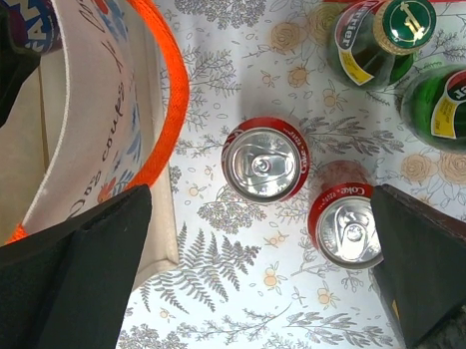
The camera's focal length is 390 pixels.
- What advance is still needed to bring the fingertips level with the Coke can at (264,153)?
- 8.7cm.
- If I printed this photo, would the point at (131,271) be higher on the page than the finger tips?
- No.
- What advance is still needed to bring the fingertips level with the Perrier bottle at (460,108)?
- 9.1cm.
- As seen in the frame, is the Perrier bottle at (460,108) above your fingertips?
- Yes.
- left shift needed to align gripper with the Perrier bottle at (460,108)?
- No.
